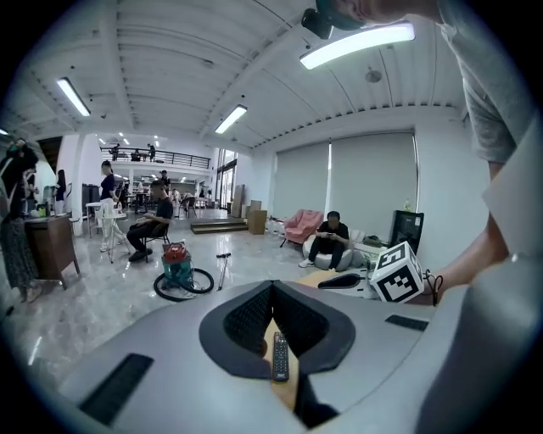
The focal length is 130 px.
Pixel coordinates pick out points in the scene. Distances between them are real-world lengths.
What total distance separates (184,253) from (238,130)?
334.1 cm

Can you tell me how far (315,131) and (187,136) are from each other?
11.161 ft

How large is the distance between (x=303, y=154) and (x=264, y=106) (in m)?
1.558

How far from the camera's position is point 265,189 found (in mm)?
3956

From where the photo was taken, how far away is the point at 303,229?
2483 millimetres

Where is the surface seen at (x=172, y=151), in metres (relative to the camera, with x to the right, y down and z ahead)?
(-4.242, -2.980, 4.409)

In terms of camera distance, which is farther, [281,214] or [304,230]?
[281,214]

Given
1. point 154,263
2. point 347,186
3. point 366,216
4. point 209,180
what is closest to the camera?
point 154,263

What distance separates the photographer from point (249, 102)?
6.333 feet

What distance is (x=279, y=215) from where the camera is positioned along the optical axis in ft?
12.584

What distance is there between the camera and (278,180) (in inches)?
149.73

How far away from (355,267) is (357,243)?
1.441 feet

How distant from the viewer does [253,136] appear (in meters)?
3.373

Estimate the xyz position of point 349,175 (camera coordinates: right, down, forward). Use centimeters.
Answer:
(165.6, -90.2, 232.8)

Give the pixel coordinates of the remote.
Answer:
[279, 356]

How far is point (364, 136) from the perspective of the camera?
1996mm

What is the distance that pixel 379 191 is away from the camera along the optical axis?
192.6cm
